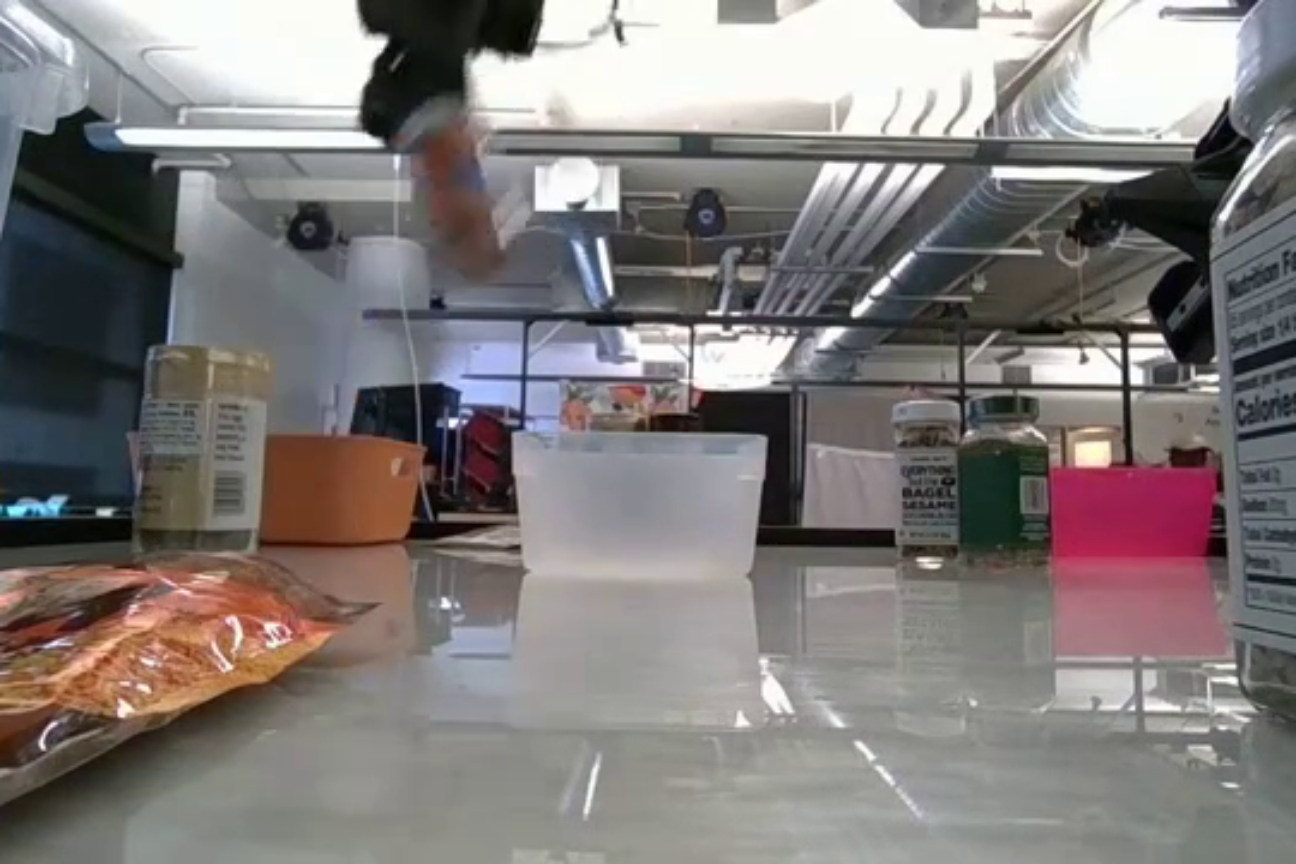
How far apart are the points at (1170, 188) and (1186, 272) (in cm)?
10.1
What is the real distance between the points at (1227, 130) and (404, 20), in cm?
46.8
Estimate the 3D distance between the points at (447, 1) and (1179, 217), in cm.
38.7
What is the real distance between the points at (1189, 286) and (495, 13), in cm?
45.2
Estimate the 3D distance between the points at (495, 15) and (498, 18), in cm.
0.2
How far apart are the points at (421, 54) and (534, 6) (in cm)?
7.7
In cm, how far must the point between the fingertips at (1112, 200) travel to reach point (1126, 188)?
0.8
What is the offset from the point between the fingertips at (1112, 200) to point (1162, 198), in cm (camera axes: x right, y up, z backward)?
1.7, -0.3, 1.3
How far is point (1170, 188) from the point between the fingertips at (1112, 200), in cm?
2.4
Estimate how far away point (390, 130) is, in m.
0.519
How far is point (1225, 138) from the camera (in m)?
0.431
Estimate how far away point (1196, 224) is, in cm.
38.2
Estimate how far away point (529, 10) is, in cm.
49.2
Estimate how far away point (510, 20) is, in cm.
49.6
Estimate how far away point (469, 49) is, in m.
0.415
